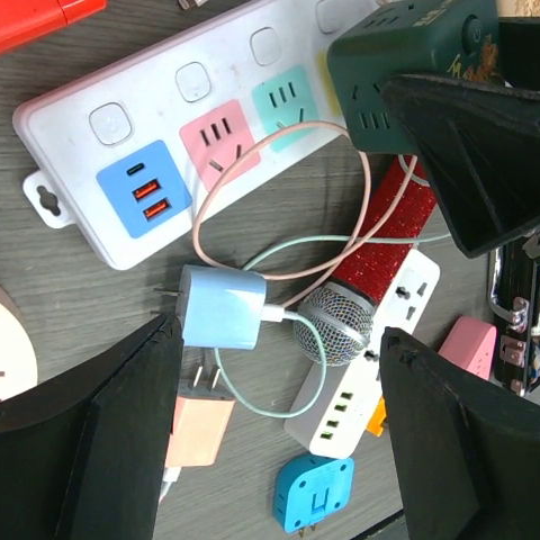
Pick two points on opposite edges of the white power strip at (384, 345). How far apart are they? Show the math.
Actual size ≈ 15.9 cm
Endpoints: (308, 450), (439, 272)
Apparent size = √((439 − 308)² + (450 − 272)²) = 221 px
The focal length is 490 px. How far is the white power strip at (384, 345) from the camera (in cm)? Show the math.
Depth = focal length × actual size ÷ apparent size = 490 × 15.9 ÷ 221 = 35.3 cm
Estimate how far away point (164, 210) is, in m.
0.224
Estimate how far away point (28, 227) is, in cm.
22.1
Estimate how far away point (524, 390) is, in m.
0.482
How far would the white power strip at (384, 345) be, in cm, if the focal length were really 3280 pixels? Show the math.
Depth = focal length × actual size ÷ apparent size = 3280 × 15.9 ÷ 221 = 236.0 cm
